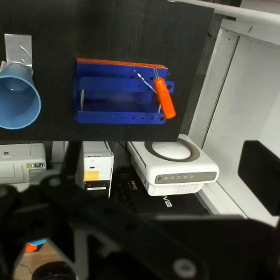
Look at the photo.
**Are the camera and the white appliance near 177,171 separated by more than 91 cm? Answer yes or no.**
yes

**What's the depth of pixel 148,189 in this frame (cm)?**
around 151 cm

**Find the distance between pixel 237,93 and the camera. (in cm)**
around 177 cm

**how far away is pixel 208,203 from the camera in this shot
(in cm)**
around 164 cm

